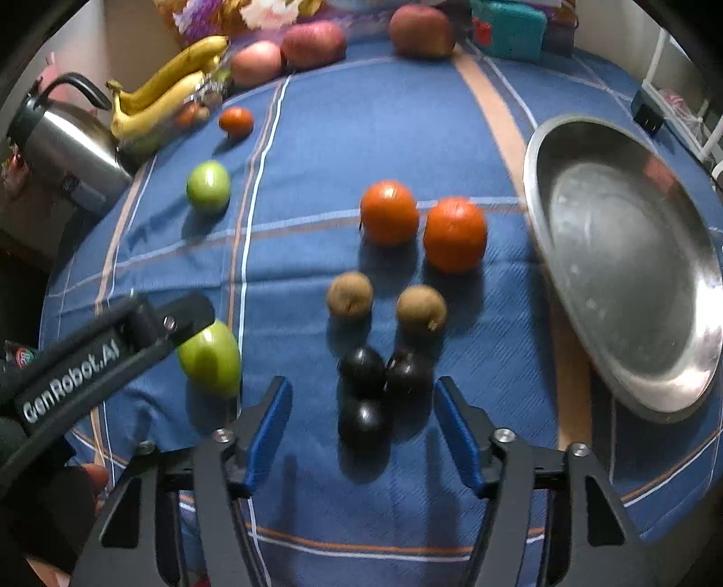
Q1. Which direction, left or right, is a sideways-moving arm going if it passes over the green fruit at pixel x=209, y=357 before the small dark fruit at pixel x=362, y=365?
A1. Right.

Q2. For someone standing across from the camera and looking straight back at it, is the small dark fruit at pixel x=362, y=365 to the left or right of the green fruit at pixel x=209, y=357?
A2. Left.

